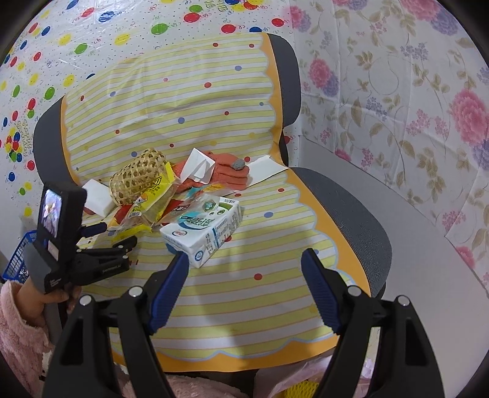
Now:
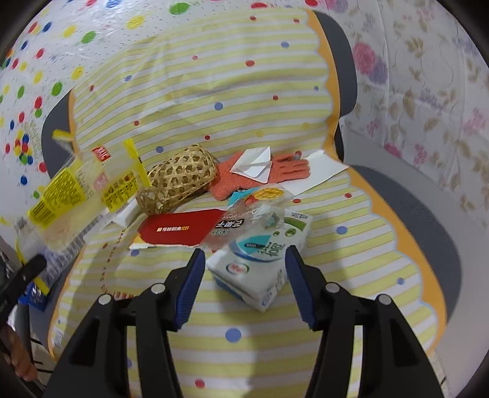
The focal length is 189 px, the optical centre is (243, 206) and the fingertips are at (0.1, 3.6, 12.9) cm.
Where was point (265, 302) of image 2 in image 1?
[197, 257]
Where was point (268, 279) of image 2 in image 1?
[197, 239]
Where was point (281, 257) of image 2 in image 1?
[209, 226]
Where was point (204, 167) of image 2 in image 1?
[153, 170]
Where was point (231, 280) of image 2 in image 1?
[174, 241]
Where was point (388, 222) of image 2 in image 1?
[311, 209]
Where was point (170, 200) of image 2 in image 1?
[134, 195]
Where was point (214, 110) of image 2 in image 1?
[177, 124]
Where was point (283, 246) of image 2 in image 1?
[213, 220]
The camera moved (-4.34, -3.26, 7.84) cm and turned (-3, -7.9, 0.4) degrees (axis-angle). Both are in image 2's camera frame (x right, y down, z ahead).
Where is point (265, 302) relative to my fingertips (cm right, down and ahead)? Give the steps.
Same point in image 1: (197, 257)
Lens distortion: too large to triangulate
Depth by eye: about 15.1 cm
Right of the camera: about 1.9 cm
Down from the camera: about 8.5 cm
Offset = (right, down, depth) - fingertips = (1.9, 8.5, 15.1) - (0.1, 3.6, 12.9) = (1.8, 4.9, 2.2) cm
Between the fingers? no
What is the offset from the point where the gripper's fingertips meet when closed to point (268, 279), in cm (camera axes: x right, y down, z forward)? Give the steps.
Same point in image 1: (197, 239)
Lens distortion: small
Corrected for the turn = (197, 239) rotated by (3, 7.9, -0.4) degrees = (224, 228)
Parallax in y = 228 - 279 = -51 px
Pixels from centre = 228 - 206 = 22 px
Depth = (focal length * move down - pixels from centre * move ahead) / parallax = (189 * (-3.26) - 22 * 7.84) / (-51) = (-616.14 - 172.48) / (-51) = -788.62 / (-51) = 15.5 cm
Right of the camera: about 2.2 cm
Down from the camera: about 6.3 cm
Offset = (right, down, depth) - fingertips = (2.2, 6.3, 15.5) - (0.1, 3.6, 12.9) = (2.1, 2.7, 2.6) cm
Between the fingers? no
